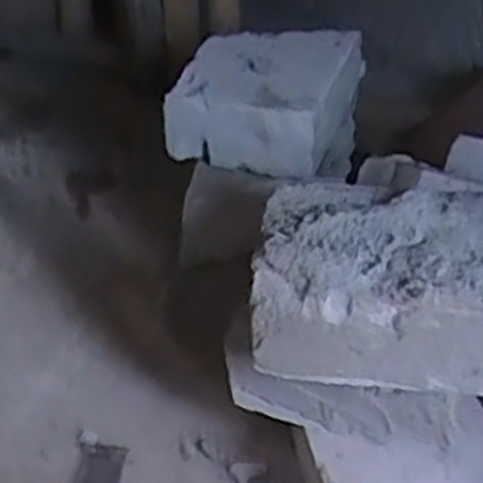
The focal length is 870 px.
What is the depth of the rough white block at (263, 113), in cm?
127.5
